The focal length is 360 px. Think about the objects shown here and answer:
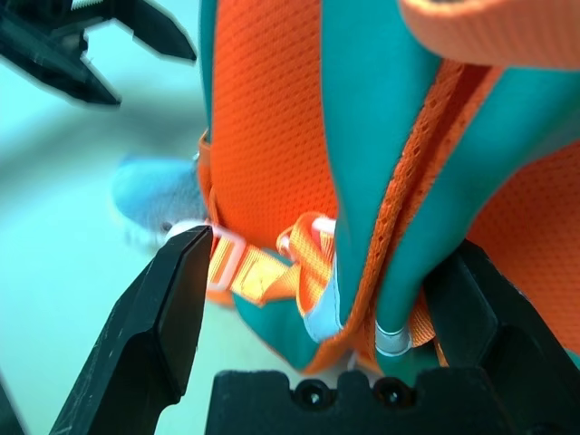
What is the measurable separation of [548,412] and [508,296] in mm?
24

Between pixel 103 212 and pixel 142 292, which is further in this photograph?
pixel 103 212

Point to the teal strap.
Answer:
(452, 190)

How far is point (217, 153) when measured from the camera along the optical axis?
17.4 centimetres

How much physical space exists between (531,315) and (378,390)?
43 millimetres

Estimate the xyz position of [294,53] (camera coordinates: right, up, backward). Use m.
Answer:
(0.004, 0.059, -0.128)

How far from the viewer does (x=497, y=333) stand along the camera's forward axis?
0.08 metres

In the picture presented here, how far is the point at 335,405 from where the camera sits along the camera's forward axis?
58 mm

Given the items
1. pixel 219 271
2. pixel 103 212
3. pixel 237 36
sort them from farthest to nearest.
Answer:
pixel 103 212, pixel 219 271, pixel 237 36

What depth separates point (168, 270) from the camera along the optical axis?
0.09m

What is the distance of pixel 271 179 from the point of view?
0.541 feet

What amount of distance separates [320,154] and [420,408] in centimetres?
10.7

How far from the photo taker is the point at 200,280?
11.3 centimetres

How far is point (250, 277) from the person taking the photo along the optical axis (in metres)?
0.19

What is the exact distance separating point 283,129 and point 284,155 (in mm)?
12

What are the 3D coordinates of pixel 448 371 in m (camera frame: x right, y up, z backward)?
(0.029, -0.028, -0.062)

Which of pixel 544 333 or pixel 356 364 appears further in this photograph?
pixel 356 364

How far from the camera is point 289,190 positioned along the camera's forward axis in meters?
0.16
